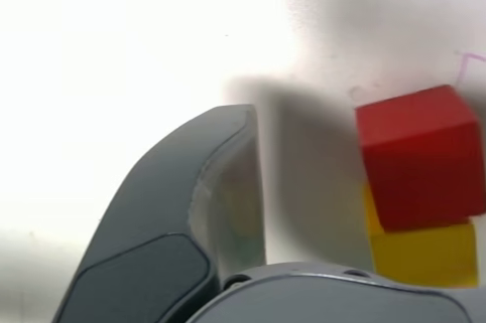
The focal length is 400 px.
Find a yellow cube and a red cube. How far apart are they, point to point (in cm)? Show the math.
Yellow cube: pixel (433, 257), depth ~ 15.0 cm
Red cube: pixel (419, 138), depth ~ 13.3 cm
Offset across the image ~ 4.7 cm
Depth offset = 15.0 - 13.3 = 1.7 cm
Straight-line distance = sqrt(offset across the image**2 + depth offset**2) = sqrt(4.7**2 + 1.7**2) = 5.0 cm
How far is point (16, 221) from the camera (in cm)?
25.2
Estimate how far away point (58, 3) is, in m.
0.180
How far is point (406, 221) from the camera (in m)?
0.146
